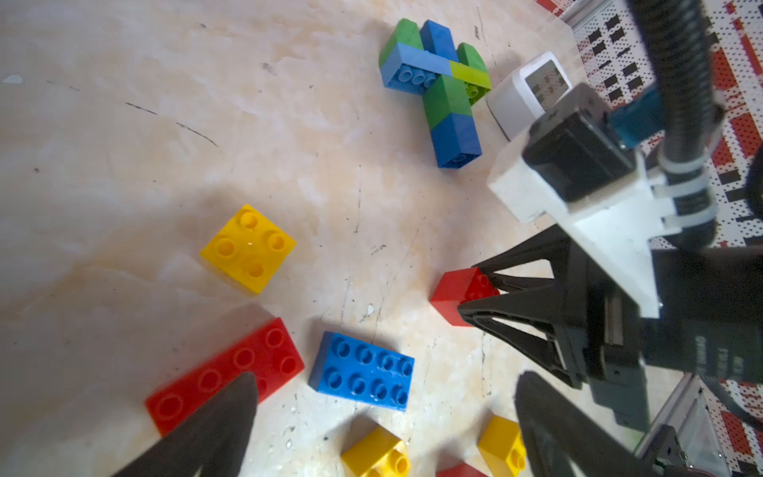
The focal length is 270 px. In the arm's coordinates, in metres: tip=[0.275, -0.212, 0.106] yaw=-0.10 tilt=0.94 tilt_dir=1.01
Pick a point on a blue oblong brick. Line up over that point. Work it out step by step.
Blue oblong brick: at (363, 369)
Spot straight below the gripper: (315, 366)
Gap right in the image ~ 0.028 m
Gap up in the image ~ -0.002 m
Image right, in the arm's axes = (cos(yaw), sin(yaw)) = (cos(-0.10), sin(-0.10)) = (0.995, -0.100)
Image up, in the arm's axes = (-sin(yaw), cos(yaw)) = (0.100, 0.995)
Move = gap right * image right + gap up * image up = 0.028 * (0.995, -0.100) + (-0.002) * (0.100, 0.995) = (0.028, -0.005) m
Target = tip + move = (0.275, -0.212) + (0.028, -0.005) = (0.303, -0.217) m
Distance to move = sqrt(0.028**2 + (-0.005)**2) = 0.028 m
Lined up before the move (within 0.02 m)? 0.028 >= 0.02, so no
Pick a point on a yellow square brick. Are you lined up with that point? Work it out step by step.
Yellow square brick: at (248, 247)
Spot straight below the gripper: (315, 366)
Gap right in the image ~ -0.047 m
Gap up in the image ~ 0.055 m
Image right, in the arm's axes = (cos(yaw), sin(yaw)) = (cos(-0.10), sin(-0.10)) = (0.995, -0.100)
Image up, in the arm's axes = (-sin(yaw), cos(yaw)) = (0.100, 0.995)
Move = gap right * image right + gap up * image up = -0.047 * (0.995, -0.100) + 0.055 * (0.100, 0.995) = (-0.041, 0.059) m
Target = tip + move = (0.275, -0.212) + (-0.041, 0.059) = (0.234, -0.153) m
Distance to move = sqrt((-0.041)**2 + 0.059**2) = 0.072 m
Lined up (within 0.02 m)? 0.072 >= 0.02, so no
